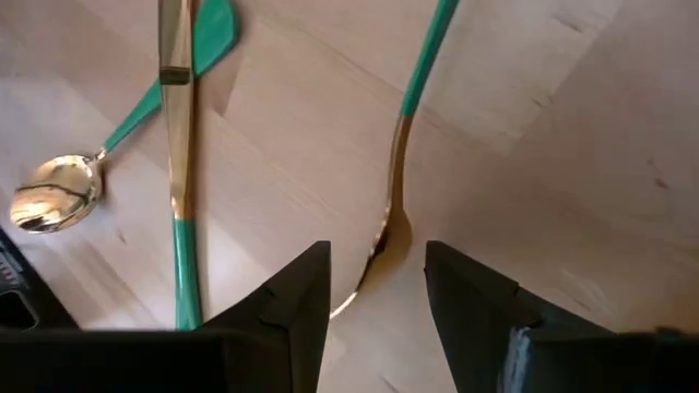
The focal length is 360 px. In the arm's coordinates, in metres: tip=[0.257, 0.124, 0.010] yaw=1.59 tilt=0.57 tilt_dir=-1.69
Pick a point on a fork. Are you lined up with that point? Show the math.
Fork: at (392, 202)
Spot straight below the gripper: (402, 238)
Gap right in the picture: about -0.005 m
Gap up in the picture: about 0.012 m
Picture right, in the arm's axes = (cos(yaw), sin(yaw)) = (cos(1.59), sin(1.59)) = (-0.019, 1.000)
Picture up, in the arm's axes = (-sin(yaw), cos(yaw)) = (-1.000, -0.019)
Move = gap right * picture right + gap up * picture up = -0.005 * (-0.019, 1.000) + 0.012 * (-1.000, -0.019) = (-0.012, -0.005) m
Goal = tip + move = (0.257, 0.124) + (-0.012, -0.005) = (0.245, 0.119) m
Length of the move = sqrt((-0.012)^2 + (-0.005)^2) = 0.013 m
Lined up (within 0.02 m)? 0.013 < 0.02, so yes
